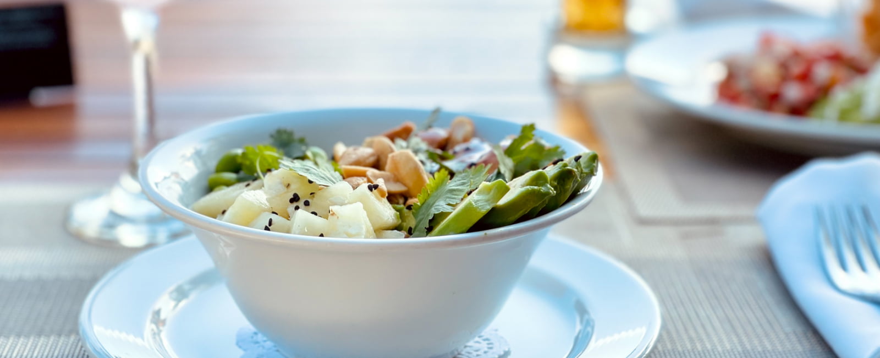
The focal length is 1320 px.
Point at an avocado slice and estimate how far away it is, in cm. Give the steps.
Location: (472, 208)
Opposite edges: (429, 236), (506, 183)
Span in pixels = √((506 - 429)² + (236 - 183)²) = 93 px
Real span ≈ 3.1 cm
Distance from the camera = focal length × real span / span in pixels = 1320 × 3.1 / 93 = 44.0 cm
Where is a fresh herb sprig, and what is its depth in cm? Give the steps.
Location: (444, 195)
Opposite edges: (412, 234), (484, 165)
Span in pixels = √((484 - 412)² + (234 - 165)²) = 100 px
Real span ≈ 3.5 cm
Distance from the camera = focal length × real span / span in pixels = 1320 × 3.5 / 100 = 46.2 cm
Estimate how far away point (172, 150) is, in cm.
49.7
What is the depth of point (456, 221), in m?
0.439
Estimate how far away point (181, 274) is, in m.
0.541
